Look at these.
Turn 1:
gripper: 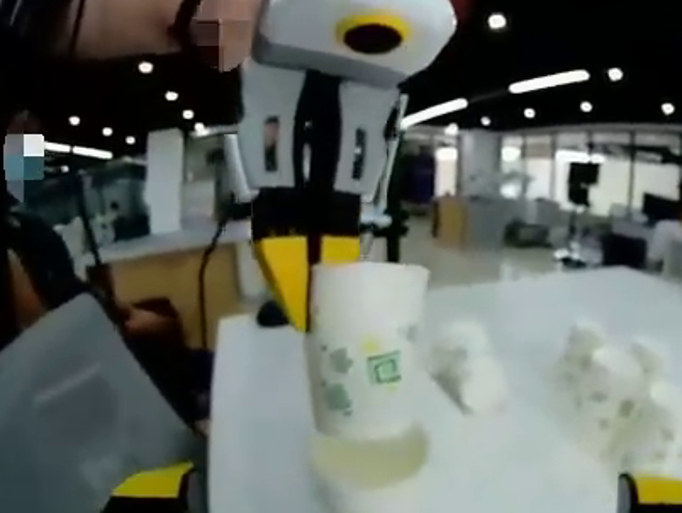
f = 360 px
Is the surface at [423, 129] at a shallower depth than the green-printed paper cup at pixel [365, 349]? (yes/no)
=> no
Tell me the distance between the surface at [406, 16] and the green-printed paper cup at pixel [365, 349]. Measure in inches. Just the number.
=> 5.6
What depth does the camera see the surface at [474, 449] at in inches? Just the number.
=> 10.4
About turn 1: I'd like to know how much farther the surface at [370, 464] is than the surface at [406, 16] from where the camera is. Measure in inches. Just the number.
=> 2.1
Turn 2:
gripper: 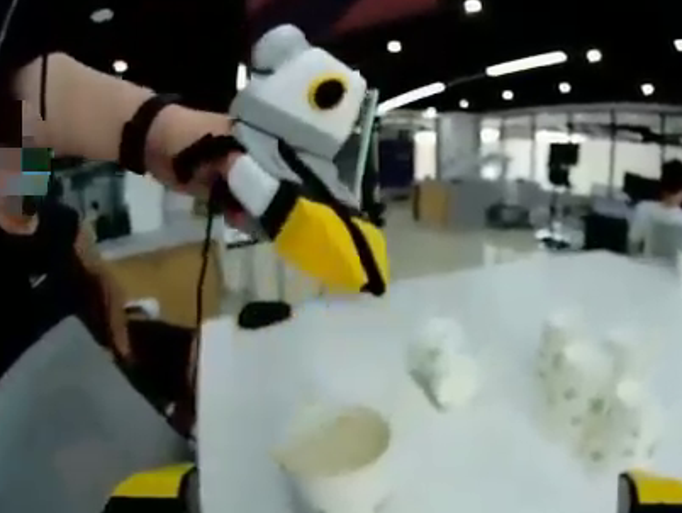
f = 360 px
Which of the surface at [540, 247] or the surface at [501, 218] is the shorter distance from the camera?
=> surface at [540, 247]
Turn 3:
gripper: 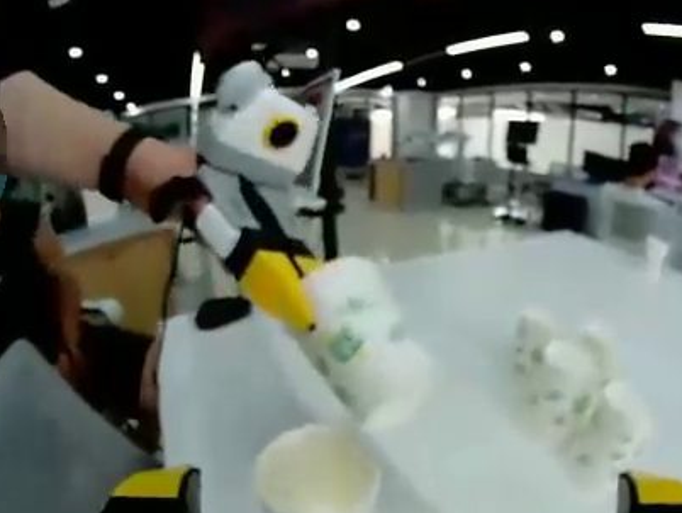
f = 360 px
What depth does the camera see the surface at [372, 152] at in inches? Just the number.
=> 225.7
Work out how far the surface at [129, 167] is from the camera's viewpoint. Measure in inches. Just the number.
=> 9.8
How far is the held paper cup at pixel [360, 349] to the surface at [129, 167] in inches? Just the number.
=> 9.1
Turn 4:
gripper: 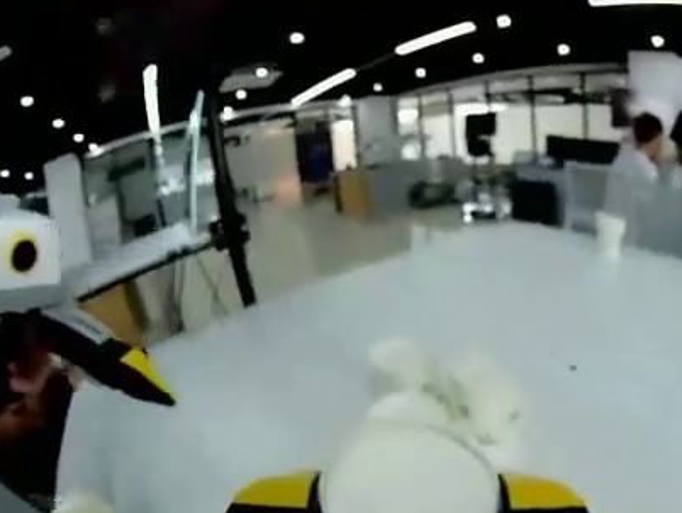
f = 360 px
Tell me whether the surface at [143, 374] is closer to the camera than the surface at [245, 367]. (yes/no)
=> yes
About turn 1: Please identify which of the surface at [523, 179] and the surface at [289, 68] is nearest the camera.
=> surface at [289, 68]
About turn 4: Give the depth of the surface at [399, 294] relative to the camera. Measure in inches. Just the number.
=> 24.2
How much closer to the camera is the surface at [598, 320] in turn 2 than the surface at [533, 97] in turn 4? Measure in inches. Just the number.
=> 151.8
